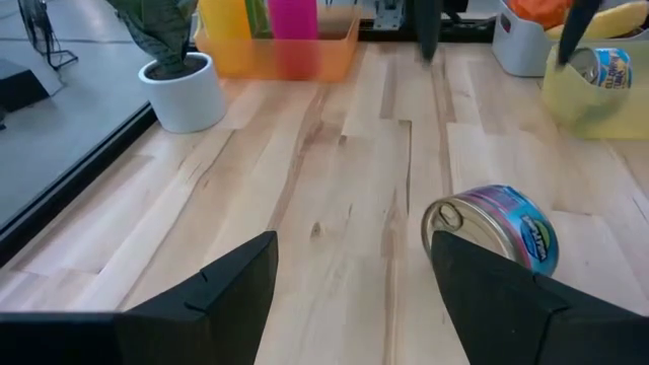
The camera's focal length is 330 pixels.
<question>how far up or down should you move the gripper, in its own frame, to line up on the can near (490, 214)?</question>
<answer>Shift 3.0 cm down.</answer>
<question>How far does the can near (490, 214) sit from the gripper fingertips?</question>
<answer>The can near (490, 214) is 12.9 cm away.</answer>
